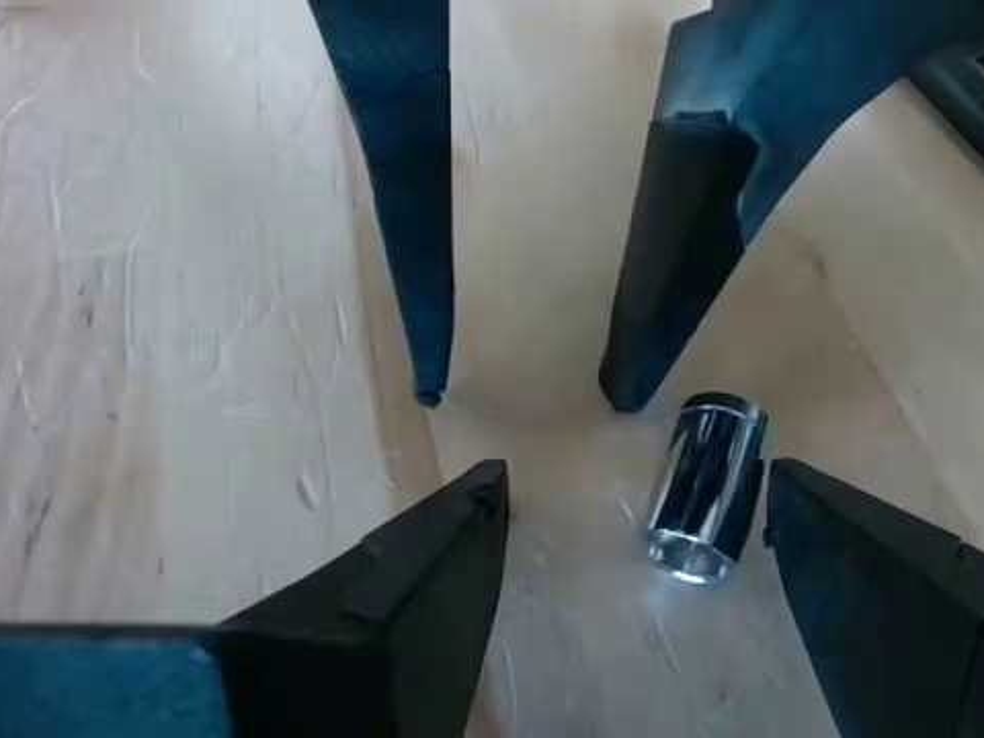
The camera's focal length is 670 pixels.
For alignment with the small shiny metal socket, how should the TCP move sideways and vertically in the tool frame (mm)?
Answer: 9 mm to the right, 3 mm up
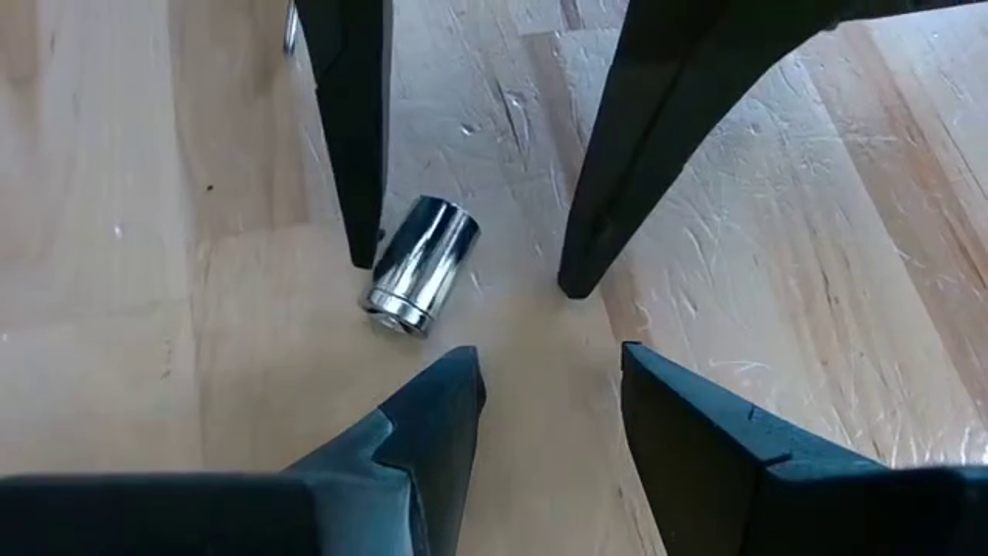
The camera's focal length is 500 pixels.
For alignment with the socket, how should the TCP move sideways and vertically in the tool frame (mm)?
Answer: 28 mm to the left, 22 mm up
